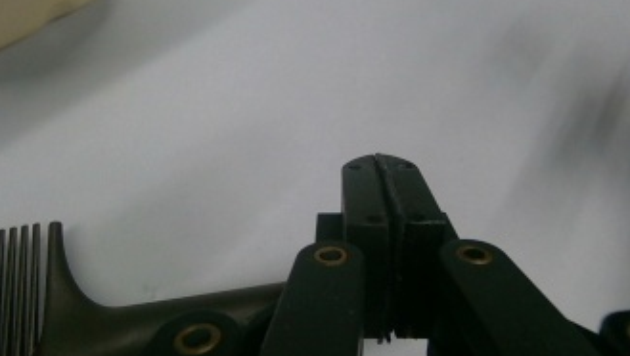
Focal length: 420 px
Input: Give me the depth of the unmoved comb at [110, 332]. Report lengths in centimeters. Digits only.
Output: 10.6
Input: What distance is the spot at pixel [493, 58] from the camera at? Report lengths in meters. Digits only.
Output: 0.226
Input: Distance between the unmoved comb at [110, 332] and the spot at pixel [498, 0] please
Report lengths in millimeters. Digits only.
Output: 263
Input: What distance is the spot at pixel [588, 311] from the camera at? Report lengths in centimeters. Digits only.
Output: 18.0
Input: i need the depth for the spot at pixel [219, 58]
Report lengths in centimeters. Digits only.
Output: 16.6
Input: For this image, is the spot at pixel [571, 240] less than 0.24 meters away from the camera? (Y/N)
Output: Y
